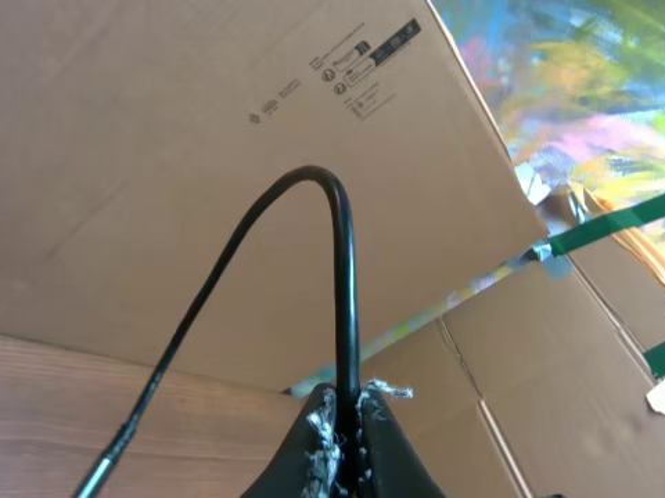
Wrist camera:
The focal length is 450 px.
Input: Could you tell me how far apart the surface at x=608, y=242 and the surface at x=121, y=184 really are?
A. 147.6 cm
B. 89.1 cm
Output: B.
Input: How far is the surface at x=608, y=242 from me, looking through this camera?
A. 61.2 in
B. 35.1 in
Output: B.
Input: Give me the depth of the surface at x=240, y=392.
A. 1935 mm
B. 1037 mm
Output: B.
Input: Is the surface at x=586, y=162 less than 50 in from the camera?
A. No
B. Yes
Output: B.
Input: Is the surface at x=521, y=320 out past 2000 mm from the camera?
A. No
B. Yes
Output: A.
